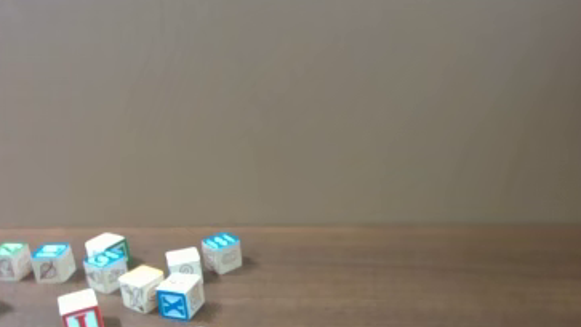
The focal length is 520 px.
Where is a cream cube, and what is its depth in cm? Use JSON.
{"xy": [141, 279], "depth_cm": 47.2}
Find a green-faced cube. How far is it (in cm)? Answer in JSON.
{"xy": [10, 266], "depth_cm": 53.3}
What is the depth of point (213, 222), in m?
0.656
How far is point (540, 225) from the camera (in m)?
0.621
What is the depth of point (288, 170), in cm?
62.2
